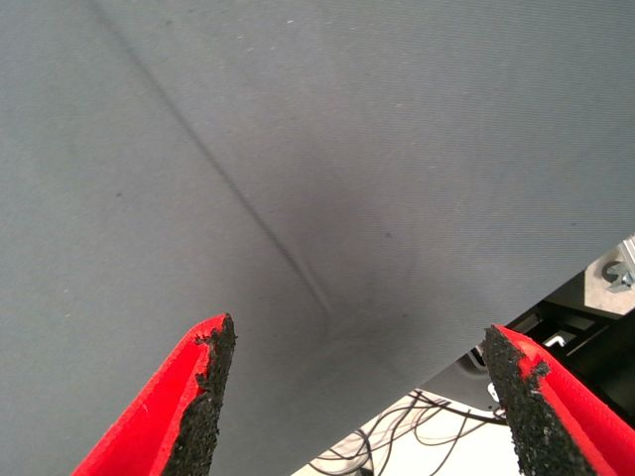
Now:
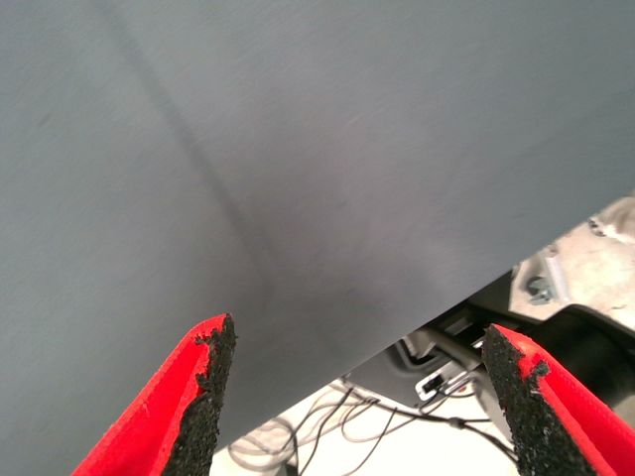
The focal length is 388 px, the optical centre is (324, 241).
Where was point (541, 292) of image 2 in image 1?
[621, 277]
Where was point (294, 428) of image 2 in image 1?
[366, 433]
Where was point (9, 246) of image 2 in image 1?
[102, 304]
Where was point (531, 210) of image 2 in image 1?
[585, 218]
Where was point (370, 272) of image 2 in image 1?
[421, 296]
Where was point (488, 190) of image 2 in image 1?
[536, 204]
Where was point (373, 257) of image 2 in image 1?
[423, 282]
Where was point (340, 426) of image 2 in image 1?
[413, 430]
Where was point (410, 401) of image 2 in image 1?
[483, 403]
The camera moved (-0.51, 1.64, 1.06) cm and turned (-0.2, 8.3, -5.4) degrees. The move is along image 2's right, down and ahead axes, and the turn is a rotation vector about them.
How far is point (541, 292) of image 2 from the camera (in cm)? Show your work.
Same point in image 1: (621, 277)
Lens distortion: small
With the camera's turn undone = (621, 277) rotated by (0.2, -8.3, 5.4) degrees = (536, 295)
Shift in x = 536 - 541 = -5 px, too small to triangulate
Estimated depth: about 131.6 cm
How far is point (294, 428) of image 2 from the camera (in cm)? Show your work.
Same point in image 1: (366, 433)
Lens distortion: small
With the camera's turn undone = (366, 433) rotated by (0.2, -8.3, 5.4) degrees = (292, 431)
Shift in y = 431 - 428 = 3 px, too small to triangulate
Estimated depth: about 125.4 cm
